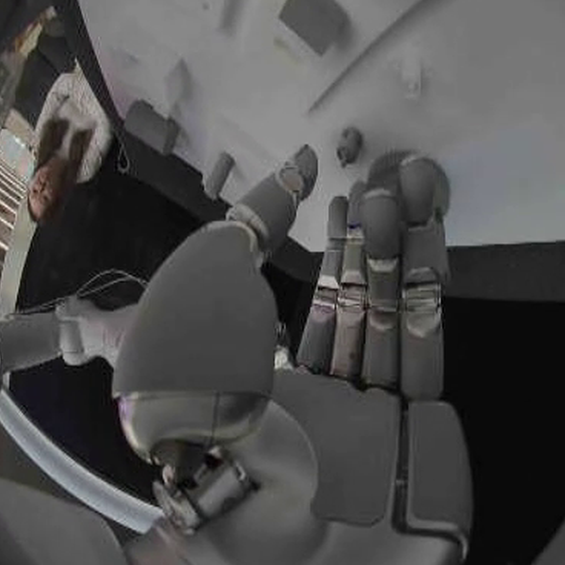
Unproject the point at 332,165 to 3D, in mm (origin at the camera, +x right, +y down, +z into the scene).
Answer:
(40, -74, 151)

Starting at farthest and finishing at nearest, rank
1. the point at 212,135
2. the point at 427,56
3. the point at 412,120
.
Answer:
the point at 212,135
the point at 412,120
the point at 427,56

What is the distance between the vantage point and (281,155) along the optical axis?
169mm

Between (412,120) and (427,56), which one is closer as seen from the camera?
(427,56)

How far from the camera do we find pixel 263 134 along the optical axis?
152 millimetres

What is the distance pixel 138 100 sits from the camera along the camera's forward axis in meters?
0.156

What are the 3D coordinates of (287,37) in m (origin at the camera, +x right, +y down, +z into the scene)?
(0.002, -0.091, 0.070)

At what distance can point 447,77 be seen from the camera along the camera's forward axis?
0.055 metres

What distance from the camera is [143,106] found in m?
0.159

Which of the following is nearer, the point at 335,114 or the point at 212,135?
the point at 335,114

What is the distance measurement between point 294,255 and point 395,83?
42.4 cm

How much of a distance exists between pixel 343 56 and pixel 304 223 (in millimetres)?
213

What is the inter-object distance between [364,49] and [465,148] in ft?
0.238

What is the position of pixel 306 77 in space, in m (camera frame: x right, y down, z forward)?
(0.012, -0.086, 0.087)

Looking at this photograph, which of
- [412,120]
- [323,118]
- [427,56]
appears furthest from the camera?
[323,118]

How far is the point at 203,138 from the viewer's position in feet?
0.637

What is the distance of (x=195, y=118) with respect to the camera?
0.547 feet

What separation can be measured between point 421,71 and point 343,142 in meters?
0.058

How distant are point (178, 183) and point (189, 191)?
0.090 ft

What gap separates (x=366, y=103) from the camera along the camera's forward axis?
0.091 meters

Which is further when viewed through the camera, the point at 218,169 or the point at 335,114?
the point at 218,169

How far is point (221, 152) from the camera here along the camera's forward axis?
0.176 metres

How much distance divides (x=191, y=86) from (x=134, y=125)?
9.1cm
